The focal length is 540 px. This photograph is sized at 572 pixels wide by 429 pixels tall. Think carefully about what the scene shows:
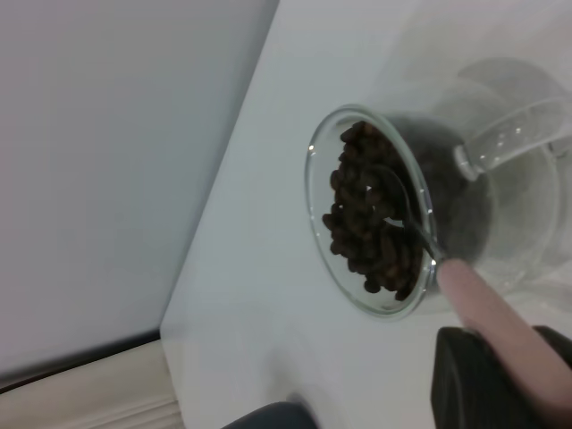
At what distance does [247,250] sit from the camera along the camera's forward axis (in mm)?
569

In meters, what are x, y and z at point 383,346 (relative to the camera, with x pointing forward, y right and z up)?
(0.369, 0.069, -0.086)

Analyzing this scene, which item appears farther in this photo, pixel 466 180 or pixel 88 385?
pixel 88 385

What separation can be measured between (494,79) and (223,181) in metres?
0.381

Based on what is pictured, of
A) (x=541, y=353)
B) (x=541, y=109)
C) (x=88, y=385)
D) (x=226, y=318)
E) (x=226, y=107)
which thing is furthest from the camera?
(x=88, y=385)

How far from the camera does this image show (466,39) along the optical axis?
0.256 metres

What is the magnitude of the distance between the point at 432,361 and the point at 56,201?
408mm

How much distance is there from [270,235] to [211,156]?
0.430 ft

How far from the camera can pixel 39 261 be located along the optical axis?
0.660 m

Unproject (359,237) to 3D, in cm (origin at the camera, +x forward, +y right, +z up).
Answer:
(23.9, 3.5, -0.8)

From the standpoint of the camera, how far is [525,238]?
0.247 metres

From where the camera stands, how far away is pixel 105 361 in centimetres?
104.1

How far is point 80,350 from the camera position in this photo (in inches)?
40.23

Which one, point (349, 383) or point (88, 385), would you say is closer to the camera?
point (349, 383)

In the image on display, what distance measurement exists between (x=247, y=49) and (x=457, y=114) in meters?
0.238

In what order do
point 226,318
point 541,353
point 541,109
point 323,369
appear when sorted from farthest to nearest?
point 226,318 > point 323,369 > point 541,109 > point 541,353

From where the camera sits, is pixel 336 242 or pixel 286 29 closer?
pixel 336 242

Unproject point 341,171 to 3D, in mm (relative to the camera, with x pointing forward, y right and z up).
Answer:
(250, 28, 22)

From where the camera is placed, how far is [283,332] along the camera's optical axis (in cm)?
52.0

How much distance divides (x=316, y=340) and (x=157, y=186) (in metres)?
0.259

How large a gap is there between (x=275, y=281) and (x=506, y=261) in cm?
28.1

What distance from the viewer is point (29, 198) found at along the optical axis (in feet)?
1.764

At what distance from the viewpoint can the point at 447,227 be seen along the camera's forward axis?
205mm
